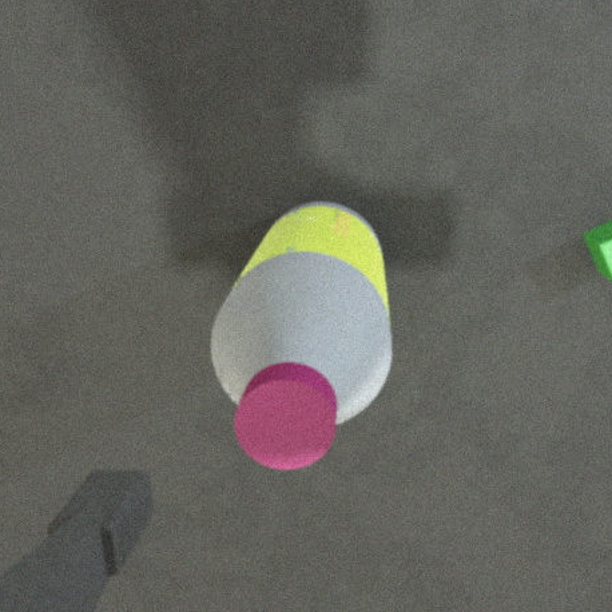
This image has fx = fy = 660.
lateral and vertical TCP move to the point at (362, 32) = 12 millimeters left / 103 millimeters up
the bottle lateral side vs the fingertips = left
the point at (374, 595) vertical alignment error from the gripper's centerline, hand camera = 256 millimeters down
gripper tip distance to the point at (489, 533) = 348 millimeters
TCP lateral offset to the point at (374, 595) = 10 millimeters left
